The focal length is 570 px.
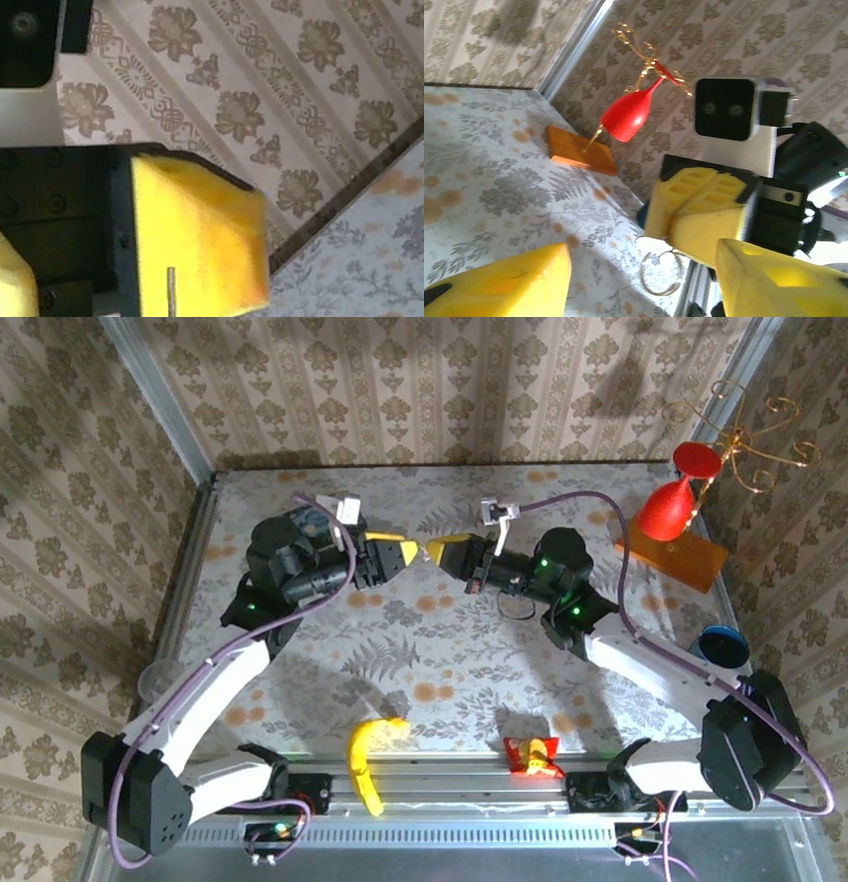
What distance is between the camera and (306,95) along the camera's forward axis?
2.486 ft

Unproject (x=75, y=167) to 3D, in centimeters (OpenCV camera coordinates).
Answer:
(-4.5, 0.3, 18.6)

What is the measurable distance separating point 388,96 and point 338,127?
0.274 feet

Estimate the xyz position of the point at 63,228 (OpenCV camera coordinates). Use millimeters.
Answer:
(-49, 23, 185)

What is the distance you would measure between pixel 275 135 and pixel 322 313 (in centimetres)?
24.8

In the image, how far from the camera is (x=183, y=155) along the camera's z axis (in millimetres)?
196

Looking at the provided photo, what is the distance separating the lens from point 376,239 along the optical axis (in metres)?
0.63

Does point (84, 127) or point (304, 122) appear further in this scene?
point (304, 122)

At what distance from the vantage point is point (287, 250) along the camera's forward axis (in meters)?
0.79

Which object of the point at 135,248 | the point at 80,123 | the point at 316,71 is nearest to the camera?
the point at 135,248

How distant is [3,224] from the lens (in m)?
0.17

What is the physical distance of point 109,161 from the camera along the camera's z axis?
0.19 meters

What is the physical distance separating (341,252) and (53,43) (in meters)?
0.53

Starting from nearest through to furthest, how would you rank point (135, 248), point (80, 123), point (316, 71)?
1. point (135, 248)
2. point (80, 123)
3. point (316, 71)

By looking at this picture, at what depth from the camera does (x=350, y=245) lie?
0.65m

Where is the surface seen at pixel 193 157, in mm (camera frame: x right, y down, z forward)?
(-7, -1, 196)

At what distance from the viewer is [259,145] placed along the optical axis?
2.461ft

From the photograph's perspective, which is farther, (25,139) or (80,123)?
(80,123)

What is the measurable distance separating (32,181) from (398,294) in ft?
1.50

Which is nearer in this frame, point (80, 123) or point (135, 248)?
point (135, 248)

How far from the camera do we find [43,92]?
184mm

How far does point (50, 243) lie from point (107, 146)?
3.8 centimetres

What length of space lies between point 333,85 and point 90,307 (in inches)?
24.88
